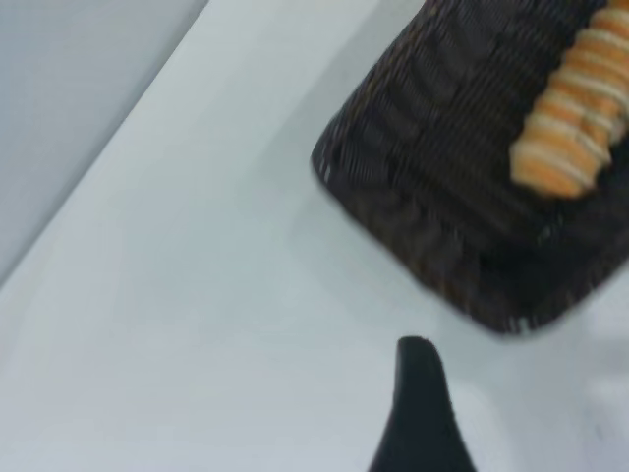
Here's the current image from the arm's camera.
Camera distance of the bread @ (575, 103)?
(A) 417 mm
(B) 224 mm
A

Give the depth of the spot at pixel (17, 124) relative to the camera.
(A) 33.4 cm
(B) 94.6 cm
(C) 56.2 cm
C

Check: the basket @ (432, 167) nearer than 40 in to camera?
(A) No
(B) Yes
B

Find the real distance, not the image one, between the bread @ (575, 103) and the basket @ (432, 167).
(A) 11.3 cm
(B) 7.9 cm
A

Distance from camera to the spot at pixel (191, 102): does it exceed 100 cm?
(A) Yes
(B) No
B

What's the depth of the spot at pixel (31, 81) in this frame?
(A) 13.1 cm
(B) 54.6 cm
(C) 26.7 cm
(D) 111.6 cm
B

